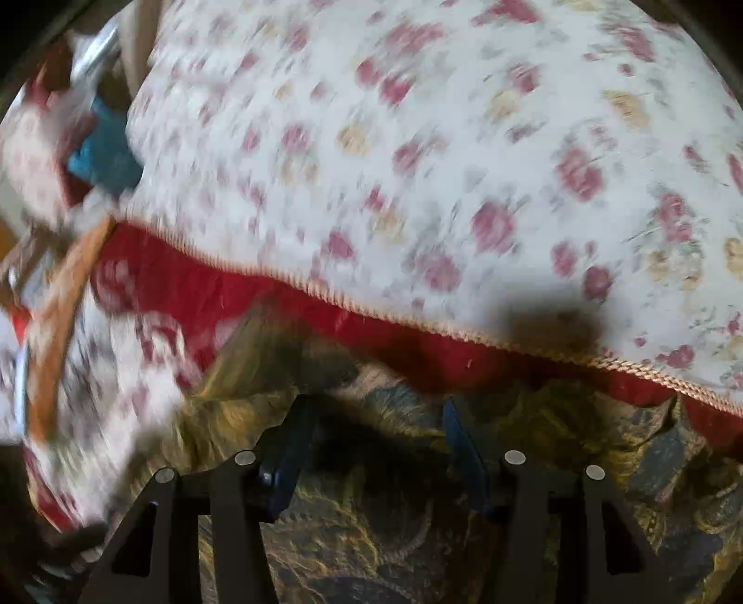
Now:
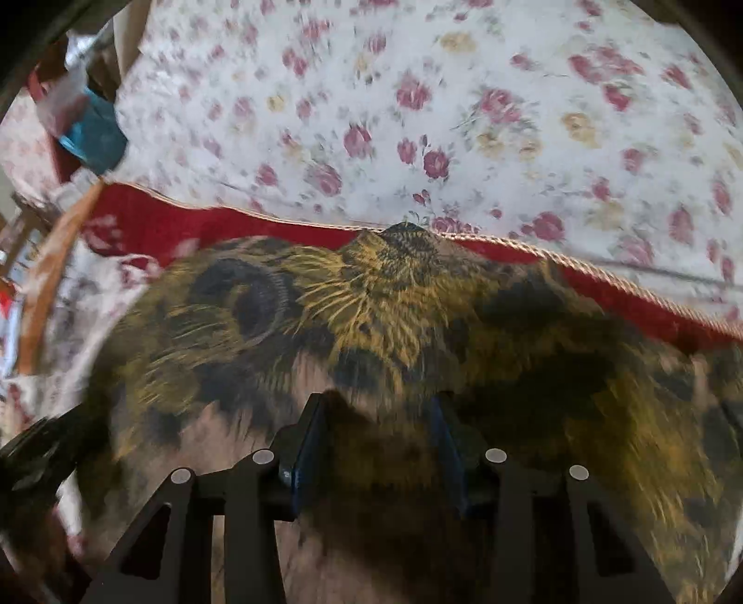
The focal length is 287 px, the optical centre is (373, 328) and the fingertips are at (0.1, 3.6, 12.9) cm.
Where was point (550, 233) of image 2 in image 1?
[681, 362]
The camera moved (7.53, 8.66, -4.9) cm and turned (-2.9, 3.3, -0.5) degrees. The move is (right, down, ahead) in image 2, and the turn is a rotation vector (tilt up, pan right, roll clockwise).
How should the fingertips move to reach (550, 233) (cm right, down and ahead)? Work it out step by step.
In image 1: (681, 362)
Lens distortion: too large to triangulate
Depth by eye ≈ 16.6 cm
Right of the camera ≈ 12.5 cm
Down from the camera ≈ -6.7 cm
Offset = (right, down, depth) − fingertips = (12.5, -6.7, 16.6) − (0.1, 3.6, 12.9) = (12.4, -10.3, 3.7) cm
Would the fingertips close on that exact spot? no
